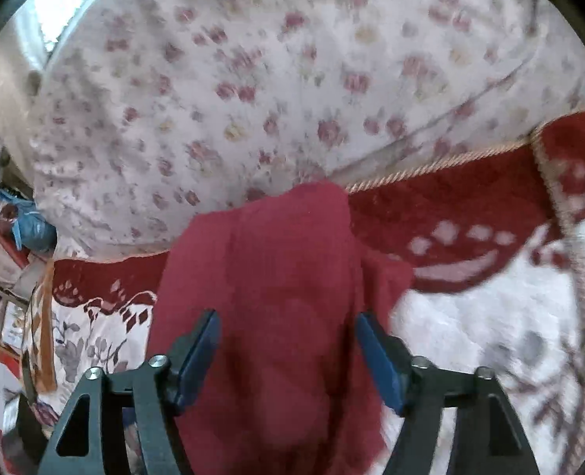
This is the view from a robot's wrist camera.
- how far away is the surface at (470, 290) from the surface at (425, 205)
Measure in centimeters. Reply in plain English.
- Roughly 9.6 cm.
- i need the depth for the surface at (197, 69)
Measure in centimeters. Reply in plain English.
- It's about 22.4 cm away.
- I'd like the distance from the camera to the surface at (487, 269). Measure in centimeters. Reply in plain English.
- Roughly 14.1 cm from the viewpoint.
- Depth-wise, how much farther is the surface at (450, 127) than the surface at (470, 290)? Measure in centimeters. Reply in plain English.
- by 4.7 cm
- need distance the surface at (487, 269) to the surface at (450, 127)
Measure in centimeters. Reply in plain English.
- Approximately 14.3 cm.
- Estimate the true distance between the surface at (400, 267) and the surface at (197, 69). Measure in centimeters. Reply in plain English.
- My estimate is 30.5 cm.
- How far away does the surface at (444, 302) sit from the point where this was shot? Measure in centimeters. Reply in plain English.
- Maybe 14.5 cm.
